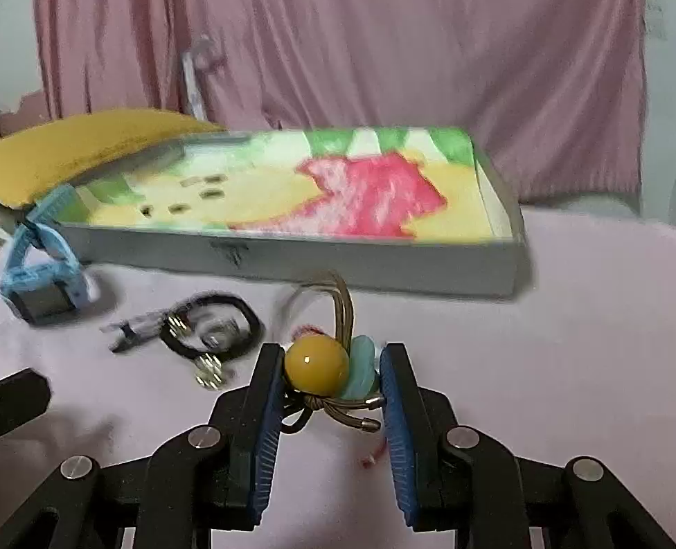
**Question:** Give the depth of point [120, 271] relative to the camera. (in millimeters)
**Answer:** 271

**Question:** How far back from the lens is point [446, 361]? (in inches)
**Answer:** 8

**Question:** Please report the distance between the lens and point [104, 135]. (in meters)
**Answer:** 0.71

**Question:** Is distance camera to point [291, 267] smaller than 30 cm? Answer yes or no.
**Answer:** Yes.

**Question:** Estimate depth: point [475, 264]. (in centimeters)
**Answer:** 22

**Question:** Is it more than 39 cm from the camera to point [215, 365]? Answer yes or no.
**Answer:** No.

